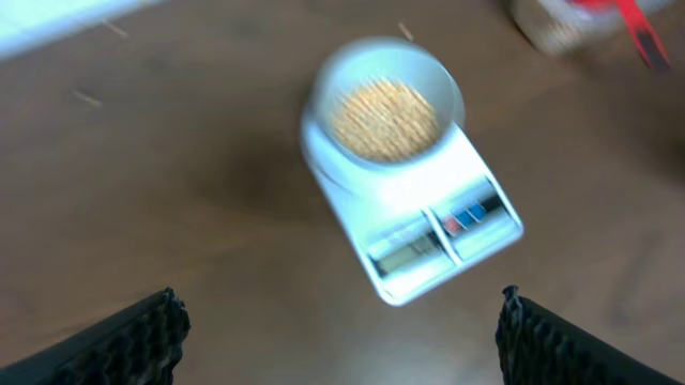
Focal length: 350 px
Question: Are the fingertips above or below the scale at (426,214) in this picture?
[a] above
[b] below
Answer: b

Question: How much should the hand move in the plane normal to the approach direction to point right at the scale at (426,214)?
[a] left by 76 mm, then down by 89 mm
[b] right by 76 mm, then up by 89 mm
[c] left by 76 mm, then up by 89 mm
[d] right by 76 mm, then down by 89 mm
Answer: d

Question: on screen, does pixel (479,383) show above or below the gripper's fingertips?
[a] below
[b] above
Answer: a

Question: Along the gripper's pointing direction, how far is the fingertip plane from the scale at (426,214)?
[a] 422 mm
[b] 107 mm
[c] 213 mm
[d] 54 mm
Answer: c

